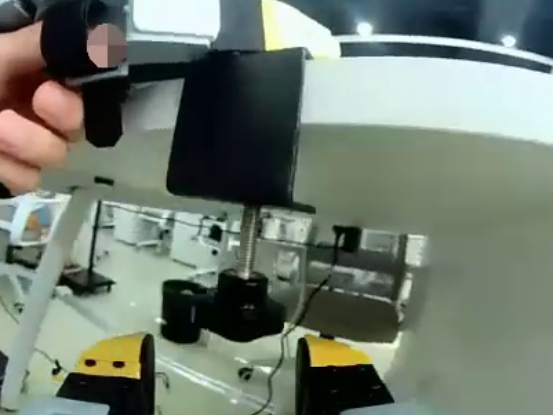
1. The spot at (295, 95) to the fixture near (239, 127), how far? Answer in a sentence.
I'd say 2.2 cm.
2. Could you estimate how much farther the spot at (115, 228) is from the camera than the spot at (204, 375)? Tell me briefly.
Around 183.5 cm, I think.
3. Distance of the fixture near (239, 127) from the lens? Answer in a sentence.
The depth is 9.4 cm.
4. please estimate depth for the spot at (298, 66)
Answer in a sentence.
It's roughly 8.8 cm from the lens.
